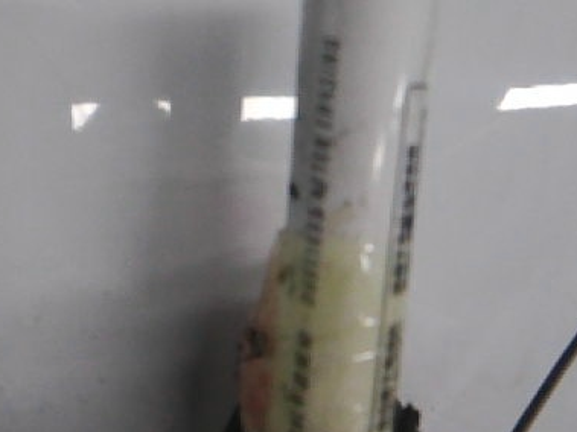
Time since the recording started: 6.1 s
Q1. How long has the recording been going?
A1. The recording has been going for 6.1 s.

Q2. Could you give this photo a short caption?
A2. A blurry close-up of a printed white and pale yellow tube-like object against a shiny grey surface.

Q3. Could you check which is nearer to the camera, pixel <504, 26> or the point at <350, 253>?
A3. The point at <350, 253>.

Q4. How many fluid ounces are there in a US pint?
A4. There are 16 US fluid ounces in a US pint.

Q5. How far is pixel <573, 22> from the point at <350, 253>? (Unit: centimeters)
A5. 7.5 cm.

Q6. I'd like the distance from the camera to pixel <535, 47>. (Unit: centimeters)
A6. 12.7 cm.

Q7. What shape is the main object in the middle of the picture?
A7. It is long and straight, like a tube or cylinder.

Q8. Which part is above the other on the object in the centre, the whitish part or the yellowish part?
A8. The whitish part is above the yellowish part in the photo.

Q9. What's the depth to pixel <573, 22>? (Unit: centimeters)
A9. 12.8 cm.

